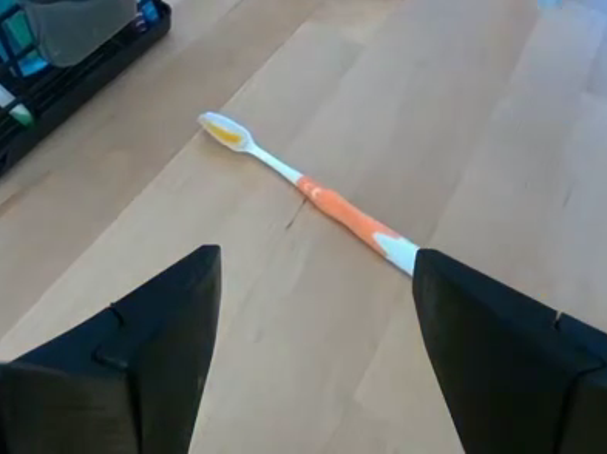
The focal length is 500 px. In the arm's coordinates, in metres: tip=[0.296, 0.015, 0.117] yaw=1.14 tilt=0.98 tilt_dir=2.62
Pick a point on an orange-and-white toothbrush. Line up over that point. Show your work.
Orange-and-white toothbrush: pixel (374, 232)
Where the gripper would land: (253, 402)
Gap right in the picture ≈ 0.060 m
Gap up in the picture ≈ 0.083 m
Picture right, in the arm's axes = (cos(yaw), sin(yaw)) = (cos(1.14), sin(1.14)) = (0.418, 0.909)
Picture up, in the arm's axes = (-sin(yaw), cos(yaw)) = (-0.909, 0.418)
Move = gap right · picture right + gap up · picture up = 0.060 · (0.418, 0.909) + 0.083 · (-0.909, 0.418) = (-0.050, 0.089) m
Goal = tip + move = (0.296, 0.015) + (-0.050, 0.089) = (0.246, 0.104) m
Length of the move = √((-0.050)² + 0.089²) = 0.102 m
Lined up before moving (within 0.02 m)? 0.102 ≥ 0.02, so no
